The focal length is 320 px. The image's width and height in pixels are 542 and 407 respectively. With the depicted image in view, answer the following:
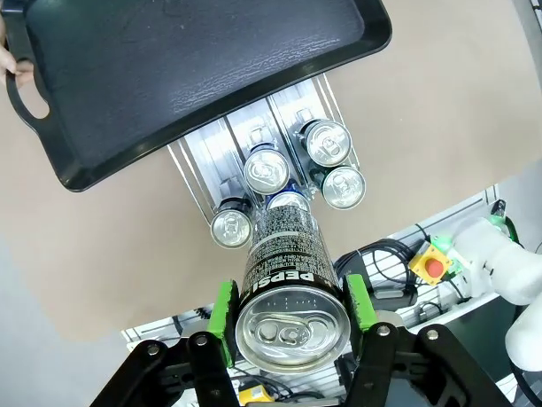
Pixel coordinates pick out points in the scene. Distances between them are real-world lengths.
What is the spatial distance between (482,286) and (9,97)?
3.493 feet

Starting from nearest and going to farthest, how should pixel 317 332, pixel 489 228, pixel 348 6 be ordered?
pixel 317 332, pixel 348 6, pixel 489 228

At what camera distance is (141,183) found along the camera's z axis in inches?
19.84

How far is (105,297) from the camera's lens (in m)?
0.561

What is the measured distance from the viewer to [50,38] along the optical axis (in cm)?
41.3

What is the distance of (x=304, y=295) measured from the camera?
131mm

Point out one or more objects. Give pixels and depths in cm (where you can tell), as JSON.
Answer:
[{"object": "black Pepsi can", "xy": [286, 285]}, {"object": "black tray", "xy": [188, 62], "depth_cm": 44.5}]

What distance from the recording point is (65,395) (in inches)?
25.22

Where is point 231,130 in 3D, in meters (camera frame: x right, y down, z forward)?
(-0.061, -0.112, 0.481)

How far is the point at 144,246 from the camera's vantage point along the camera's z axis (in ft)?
1.752

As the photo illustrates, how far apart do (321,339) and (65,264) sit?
0.600 metres

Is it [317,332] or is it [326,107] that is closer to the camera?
[317,332]

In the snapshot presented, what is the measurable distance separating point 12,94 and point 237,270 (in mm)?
545

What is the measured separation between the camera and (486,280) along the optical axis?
561 millimetres

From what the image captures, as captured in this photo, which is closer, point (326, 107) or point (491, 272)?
point (326, 107)

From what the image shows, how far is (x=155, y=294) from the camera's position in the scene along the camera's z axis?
0.560 metres

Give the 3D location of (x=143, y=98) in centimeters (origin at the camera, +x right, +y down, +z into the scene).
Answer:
(-19.9, -16.5, 45.7)

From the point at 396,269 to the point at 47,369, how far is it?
3.099 ft
